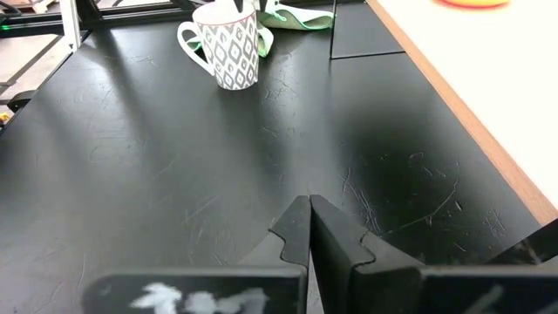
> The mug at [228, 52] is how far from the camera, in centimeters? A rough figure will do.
It's roughly 38cm from the lens.
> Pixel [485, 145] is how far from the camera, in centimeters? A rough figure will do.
It's roughly 14cm from the lens.
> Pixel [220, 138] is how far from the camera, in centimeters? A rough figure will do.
It's roughly 36cm from the lens.
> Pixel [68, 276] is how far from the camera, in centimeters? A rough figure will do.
It's roughly 25cm from the lens.
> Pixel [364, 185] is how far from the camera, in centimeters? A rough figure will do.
It's roughly 29cm from the lens.
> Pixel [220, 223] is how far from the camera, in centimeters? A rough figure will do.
It's roughly 28cm from the lens.
